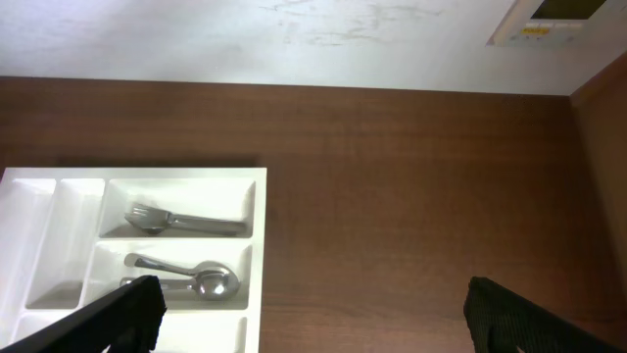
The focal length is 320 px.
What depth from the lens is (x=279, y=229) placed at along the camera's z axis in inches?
21.27

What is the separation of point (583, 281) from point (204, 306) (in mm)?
606

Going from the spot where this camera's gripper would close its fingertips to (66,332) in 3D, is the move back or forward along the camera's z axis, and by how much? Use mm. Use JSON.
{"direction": "back", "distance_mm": 34}

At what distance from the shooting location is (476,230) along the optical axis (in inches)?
21.33

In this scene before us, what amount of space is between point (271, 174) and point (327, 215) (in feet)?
0.411

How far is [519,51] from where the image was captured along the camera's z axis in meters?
0.537

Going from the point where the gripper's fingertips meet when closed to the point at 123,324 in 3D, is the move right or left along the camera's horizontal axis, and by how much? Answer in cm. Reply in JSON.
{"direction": "left", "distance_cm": 4.5}

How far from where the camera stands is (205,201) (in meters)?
0.551

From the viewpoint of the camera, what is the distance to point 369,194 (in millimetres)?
563

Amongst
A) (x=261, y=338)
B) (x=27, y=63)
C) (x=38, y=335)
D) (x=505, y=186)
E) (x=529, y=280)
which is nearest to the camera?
(x=38, y=335)

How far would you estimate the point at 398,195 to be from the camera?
0.563 m

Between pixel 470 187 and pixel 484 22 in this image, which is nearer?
pixel 484 22

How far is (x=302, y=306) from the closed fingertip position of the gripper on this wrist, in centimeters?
43.7

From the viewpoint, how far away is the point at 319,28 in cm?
51.1

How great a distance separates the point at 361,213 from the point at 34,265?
0.513 meters

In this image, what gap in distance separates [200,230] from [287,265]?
0.512 ft

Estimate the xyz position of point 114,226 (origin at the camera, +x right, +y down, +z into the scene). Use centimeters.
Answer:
(-31.8, 8.2, 51.1)

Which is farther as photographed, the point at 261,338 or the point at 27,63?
the point at 27,63

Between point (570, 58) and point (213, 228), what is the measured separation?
26.77 inches

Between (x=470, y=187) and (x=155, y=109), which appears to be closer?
(x=470, y=187)

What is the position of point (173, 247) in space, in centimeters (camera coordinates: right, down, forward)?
(-22.0, 11.6, 51.1)

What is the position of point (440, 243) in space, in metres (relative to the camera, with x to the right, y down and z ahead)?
(0.218, 0.115, 0.533)

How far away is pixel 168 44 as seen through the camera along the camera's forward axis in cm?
55.4

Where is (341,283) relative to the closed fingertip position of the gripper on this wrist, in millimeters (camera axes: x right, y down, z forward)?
(50, 139, 415)

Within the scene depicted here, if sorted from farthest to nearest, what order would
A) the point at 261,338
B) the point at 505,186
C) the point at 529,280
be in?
the point at 505,186 → the point at 529,280 → the point at 261,338

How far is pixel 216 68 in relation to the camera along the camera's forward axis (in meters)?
0.607

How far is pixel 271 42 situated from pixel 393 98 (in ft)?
0.855
